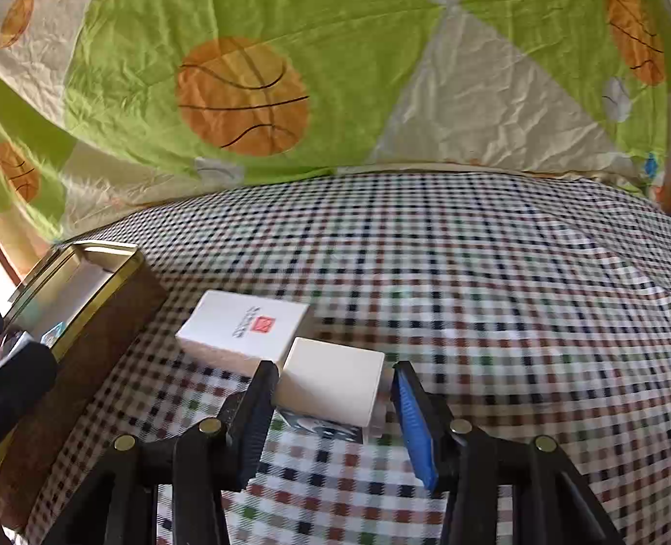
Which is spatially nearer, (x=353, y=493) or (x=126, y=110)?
(x=353, y=493)

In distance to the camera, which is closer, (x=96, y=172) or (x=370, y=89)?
(x=370, y=89)

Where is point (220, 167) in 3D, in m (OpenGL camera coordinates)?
(-0.148, 0.138, -0.349)

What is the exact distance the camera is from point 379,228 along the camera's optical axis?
10.20 inches

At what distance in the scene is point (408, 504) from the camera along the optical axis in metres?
0.096

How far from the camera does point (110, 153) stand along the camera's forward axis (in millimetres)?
327

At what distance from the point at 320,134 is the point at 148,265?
0.223 m

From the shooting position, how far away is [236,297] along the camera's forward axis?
0.163 meters

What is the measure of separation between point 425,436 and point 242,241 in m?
0.248

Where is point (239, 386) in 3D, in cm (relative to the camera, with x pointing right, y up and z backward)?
(-5.5, -6.5, -15.6)

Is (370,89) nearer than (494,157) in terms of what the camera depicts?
Yes

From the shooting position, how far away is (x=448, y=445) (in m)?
0.067

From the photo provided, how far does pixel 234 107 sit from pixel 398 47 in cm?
18.7

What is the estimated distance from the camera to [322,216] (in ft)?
0.949

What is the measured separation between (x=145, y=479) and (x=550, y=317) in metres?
0.219

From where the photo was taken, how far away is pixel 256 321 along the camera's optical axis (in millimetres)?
149

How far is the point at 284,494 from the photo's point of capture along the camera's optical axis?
0.347ft

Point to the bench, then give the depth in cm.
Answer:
(524, 297), 17.4 cm
